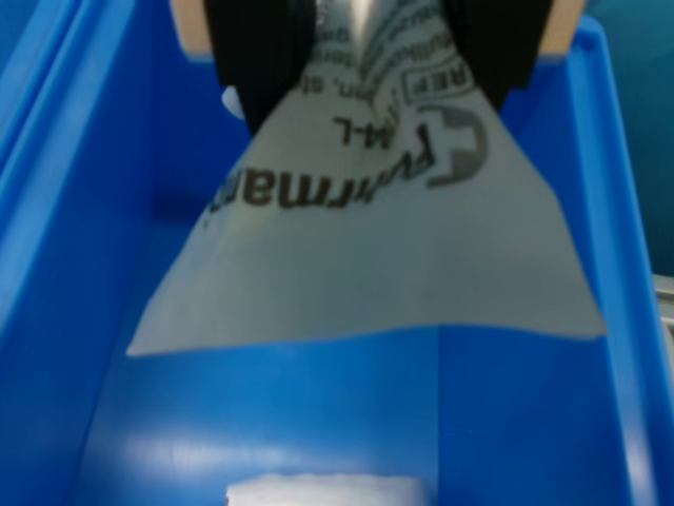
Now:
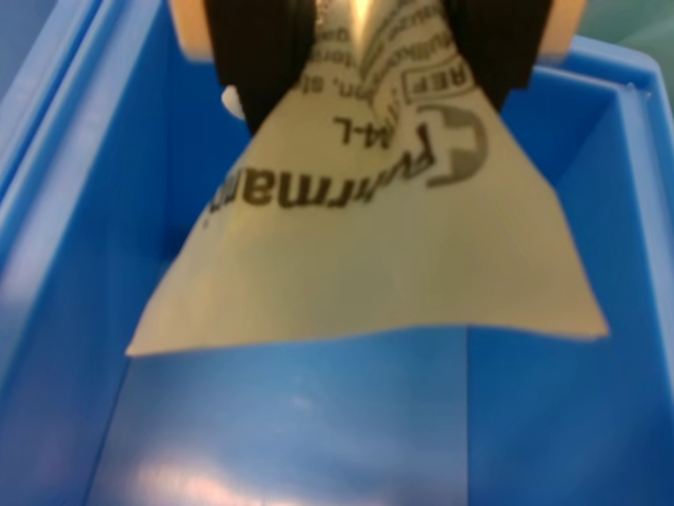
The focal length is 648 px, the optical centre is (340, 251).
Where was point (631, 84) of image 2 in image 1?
[578, 45]
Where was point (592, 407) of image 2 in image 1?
[541, 336]
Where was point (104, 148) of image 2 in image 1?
[96, 107]
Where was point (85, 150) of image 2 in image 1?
[79, 108]
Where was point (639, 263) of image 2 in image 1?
[580, 204]
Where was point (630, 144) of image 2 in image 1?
[576, 100]
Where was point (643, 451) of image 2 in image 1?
[580, 367]
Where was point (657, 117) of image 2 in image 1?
[601, 75]
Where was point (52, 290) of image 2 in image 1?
[53, 233]
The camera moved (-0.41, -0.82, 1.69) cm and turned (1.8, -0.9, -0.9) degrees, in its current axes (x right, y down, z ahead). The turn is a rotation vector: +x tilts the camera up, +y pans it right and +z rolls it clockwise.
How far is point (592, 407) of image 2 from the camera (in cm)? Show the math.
Match in image 1: (541, 336)
Lens distortion: small
Corrected for the turn = (541, 336) rotated by (-1.8, 0.9, 0.9) degrees = (552, 361)
Shift in y = 361 - 407 = -46 px
Pixels from centre = 361 - 251 = 110 px
Depth = (focal length × move down - pixels from centre × move ahead) / shift = (648 × (-0.82) - 110 × 1.69) / (-46) = (-531.36 - 185.9) / (-46) = -717.26 / (-46) = 15.6 cm
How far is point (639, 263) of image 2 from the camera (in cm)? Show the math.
Match in image 1: (580, 204)
Lens distortion: small
Corrected for the turn = (580, 204) rotated by (-1.8, 0.9, 0.9) degrees = (592, 228)
Shift in x = 592 - 639 = -47 px
Pixels from centre = 592 - 340 = 252 px
Depth = (focal length × move right - pixels from centre × move ahead) / shift = (648 × (-0.41) - 252 × 1.69) / (-47) = (-265.68 - 425.88) / (-47) = -691.56 / (-47) = 14.7 cm
